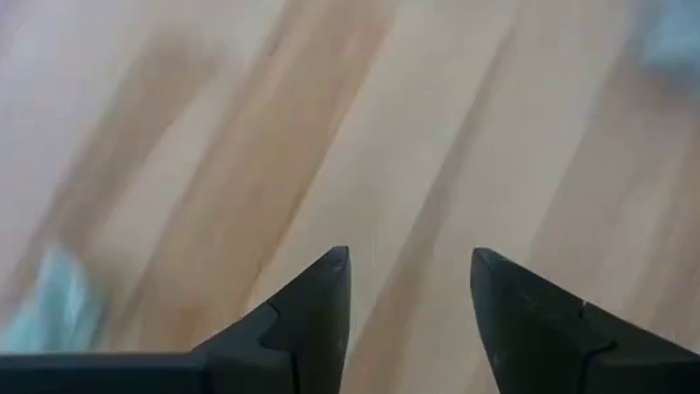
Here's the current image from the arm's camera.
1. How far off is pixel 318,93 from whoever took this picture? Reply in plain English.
Its depth is about 171 mm.
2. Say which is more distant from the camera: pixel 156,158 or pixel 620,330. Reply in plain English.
Probably pixel 156,158.
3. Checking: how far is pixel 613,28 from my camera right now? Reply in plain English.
It's about 171 mm away.
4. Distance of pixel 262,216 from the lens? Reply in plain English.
Its depth is about 169 mm.
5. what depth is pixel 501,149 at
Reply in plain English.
It's 169 mm away.
